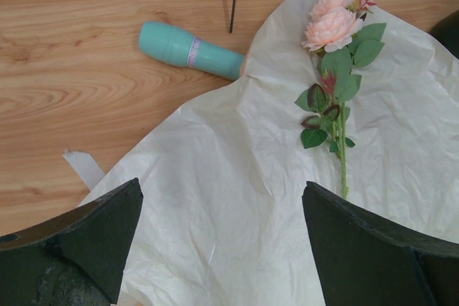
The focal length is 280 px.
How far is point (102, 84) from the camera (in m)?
0.349
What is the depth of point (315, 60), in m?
0.363
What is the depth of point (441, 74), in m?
0.386
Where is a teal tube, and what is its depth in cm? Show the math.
Location: (167, 43)
Opposite edges: (140, 34), (240, 67)
Span in pixels = sqrt((240 - 140)**2 + (67 - 34)**2) = 105 px
True span ~ 12.1 cm
Distance from the camera = focal length * true span / span in pixels = 280 * 12.1 / 105 = 32.3 cm
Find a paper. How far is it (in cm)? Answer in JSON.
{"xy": [222, 164], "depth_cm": 30.9}
